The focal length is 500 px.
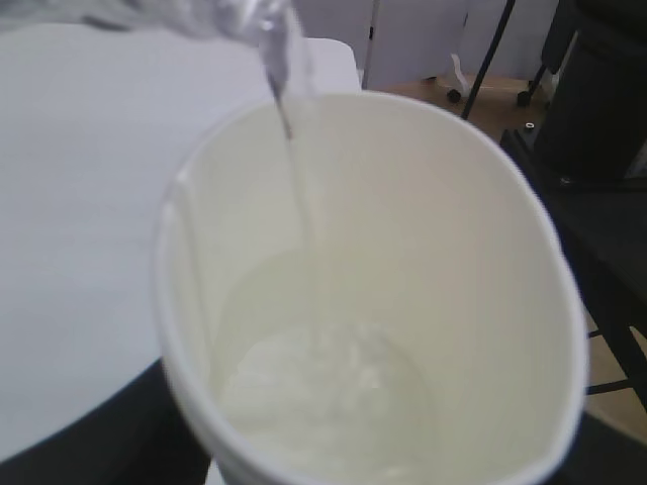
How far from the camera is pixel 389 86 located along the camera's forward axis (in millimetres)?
1996

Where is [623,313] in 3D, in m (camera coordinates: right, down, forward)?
(0.182, 0.053, 0.306)

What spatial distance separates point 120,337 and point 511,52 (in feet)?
7.079

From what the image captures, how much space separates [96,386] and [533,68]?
7.479 ft

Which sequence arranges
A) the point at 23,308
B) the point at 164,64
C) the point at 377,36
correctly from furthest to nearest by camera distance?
the point at 377,36 → the point at 164,64 → the point at 23,308

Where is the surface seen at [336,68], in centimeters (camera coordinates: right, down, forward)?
(1.3, -16.9, 53.3)

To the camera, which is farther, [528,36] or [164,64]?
[528,36]

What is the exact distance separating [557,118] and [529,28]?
1.913 meters

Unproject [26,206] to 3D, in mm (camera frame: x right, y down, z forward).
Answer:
(-200, -13, 338)

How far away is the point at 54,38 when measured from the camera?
520 mm

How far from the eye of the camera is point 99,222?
1.095 feet

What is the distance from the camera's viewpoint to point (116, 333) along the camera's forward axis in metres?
0.273

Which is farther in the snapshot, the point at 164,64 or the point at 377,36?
the point at 377,36

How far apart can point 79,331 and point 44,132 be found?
0.206 metres

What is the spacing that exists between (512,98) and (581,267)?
6.622 ft

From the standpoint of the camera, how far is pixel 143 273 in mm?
306

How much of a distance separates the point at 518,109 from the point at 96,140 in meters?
2.012

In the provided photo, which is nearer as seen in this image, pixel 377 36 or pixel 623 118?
pixel 623 118

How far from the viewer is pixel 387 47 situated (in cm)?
185.8

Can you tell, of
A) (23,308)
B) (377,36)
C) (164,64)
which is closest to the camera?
(23,308)

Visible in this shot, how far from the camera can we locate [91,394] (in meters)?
0.247

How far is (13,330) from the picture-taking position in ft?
0.881

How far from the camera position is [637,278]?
306 mm
